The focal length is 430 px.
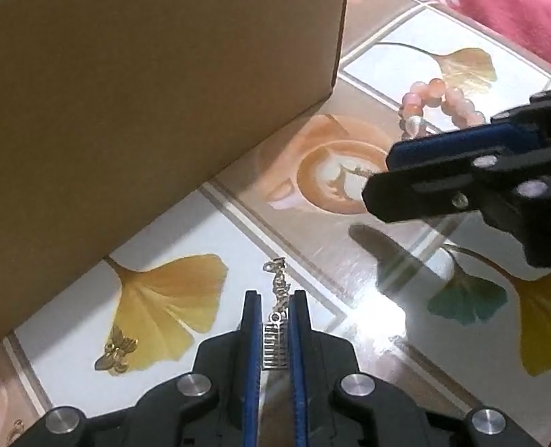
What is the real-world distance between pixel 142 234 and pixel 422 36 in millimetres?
191

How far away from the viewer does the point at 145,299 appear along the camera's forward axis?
0.136 m

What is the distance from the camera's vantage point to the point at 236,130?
160mm

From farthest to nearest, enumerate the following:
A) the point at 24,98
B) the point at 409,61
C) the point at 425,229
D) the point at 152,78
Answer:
the point at 409,61, the point at 425,229, the point at 152,78, the point at 24,98

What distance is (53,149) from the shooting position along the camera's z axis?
0.325ft

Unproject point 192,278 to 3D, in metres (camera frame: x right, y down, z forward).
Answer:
(-0.028, 0.019, 0.142)

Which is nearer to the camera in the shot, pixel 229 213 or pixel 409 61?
pixel 229 213

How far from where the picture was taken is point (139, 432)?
0.218 ft

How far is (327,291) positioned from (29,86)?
10.9cm

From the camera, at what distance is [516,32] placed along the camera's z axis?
0.253 metres

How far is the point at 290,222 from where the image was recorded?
0.157 meters

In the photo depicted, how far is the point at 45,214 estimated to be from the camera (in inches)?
4.30

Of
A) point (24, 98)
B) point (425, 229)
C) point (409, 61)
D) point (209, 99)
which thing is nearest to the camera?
point (24, 98)

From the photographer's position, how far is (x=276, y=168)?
6.79 inches

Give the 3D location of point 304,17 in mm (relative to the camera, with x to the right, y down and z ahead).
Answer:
(11, -77, 146)

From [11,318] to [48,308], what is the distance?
15 millimetres

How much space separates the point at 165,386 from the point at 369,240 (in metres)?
0.096

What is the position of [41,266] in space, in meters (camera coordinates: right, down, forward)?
(-0.074, 0.015, 0.120)

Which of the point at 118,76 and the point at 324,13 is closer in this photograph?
the point at 118,76

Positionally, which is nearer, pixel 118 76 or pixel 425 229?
pixel 118 76

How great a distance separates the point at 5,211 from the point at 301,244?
0.098 metres

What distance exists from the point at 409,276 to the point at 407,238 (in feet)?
0.054

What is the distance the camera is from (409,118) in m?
0.189
